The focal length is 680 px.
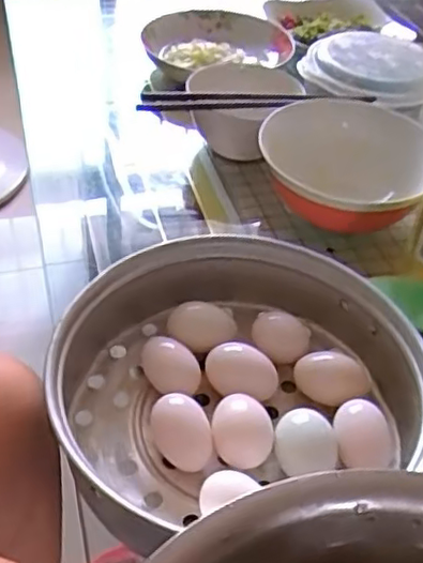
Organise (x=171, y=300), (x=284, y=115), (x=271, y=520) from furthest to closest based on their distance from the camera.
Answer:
(x=284, y=115)
(x=171, y=300)
(x=271, y=520)

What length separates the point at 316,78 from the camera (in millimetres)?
741

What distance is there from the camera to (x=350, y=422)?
0.461m

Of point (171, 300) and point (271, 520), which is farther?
point (171, 300)

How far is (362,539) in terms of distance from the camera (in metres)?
0.345

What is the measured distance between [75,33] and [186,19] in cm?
28.0

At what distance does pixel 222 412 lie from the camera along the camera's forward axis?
0.454 m

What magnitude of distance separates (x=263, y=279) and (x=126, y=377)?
0.131 m

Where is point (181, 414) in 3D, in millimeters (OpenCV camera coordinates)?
(-20, 89, 457)

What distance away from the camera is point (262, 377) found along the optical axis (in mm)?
488

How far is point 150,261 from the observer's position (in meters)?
0.513

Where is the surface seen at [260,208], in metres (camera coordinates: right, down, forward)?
(0.049, -0.074, 0.686)

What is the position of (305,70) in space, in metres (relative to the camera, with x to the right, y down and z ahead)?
(0.105, -0.236, 0.751)

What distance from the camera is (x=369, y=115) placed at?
0.694m

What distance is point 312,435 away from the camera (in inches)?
17.84

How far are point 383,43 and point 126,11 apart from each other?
503 mm

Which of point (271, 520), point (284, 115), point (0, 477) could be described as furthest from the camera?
point (284, 115)

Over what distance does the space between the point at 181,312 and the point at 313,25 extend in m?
0.582

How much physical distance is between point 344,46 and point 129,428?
50.4cm

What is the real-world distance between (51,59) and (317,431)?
95.2 cm

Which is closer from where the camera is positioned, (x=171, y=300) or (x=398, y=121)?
(x=171, y=300)

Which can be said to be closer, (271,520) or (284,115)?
(271,520)

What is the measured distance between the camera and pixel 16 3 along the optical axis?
1.026m
